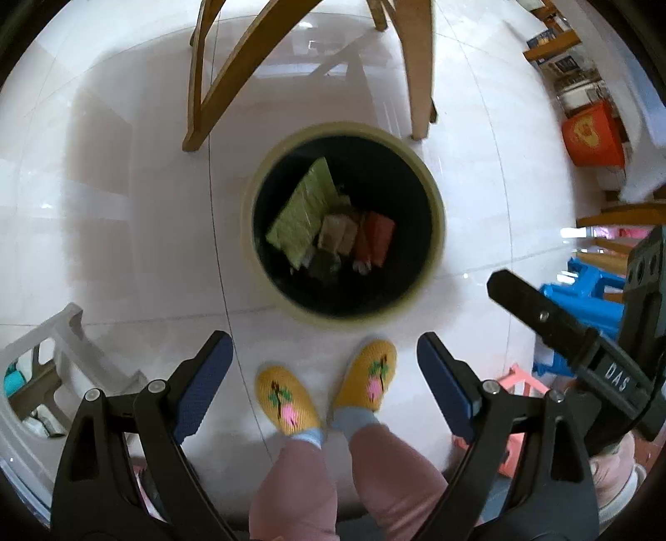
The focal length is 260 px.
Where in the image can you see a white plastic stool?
[45,366]

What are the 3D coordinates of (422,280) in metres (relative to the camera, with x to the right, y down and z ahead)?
(0.114, 0.021, 0.301)

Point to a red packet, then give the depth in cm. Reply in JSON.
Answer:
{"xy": [374, 239], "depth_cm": 39.6}

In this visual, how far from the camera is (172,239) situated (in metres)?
0.501

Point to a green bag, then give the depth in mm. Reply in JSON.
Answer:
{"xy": [301, 214], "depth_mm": 388}

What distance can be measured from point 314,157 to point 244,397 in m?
0.543

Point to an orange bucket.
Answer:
[590,135]

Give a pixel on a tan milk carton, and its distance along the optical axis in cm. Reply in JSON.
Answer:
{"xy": [337, 232], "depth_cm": 40.2}

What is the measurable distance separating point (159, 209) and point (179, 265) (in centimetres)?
14.3

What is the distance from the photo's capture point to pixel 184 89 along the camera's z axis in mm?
476

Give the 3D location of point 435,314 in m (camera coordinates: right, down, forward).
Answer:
(0.267, 0.128, 0.602)

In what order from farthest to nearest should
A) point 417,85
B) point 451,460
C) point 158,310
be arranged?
point 451,460, point 158,310, point 417,85

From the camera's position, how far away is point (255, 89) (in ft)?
1.677

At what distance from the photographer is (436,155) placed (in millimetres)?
591

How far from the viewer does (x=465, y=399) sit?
2.75 inches

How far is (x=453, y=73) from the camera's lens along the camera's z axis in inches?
23.18

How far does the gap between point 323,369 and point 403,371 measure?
205mm

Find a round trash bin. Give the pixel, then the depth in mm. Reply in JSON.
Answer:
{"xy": [437, 232], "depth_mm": 295}

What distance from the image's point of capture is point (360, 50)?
54.9 centimetres

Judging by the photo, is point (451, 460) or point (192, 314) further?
point (451, 460)

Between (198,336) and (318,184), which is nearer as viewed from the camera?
(318,184)

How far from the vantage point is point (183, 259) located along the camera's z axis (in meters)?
0.508

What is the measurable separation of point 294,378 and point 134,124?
2.517ft
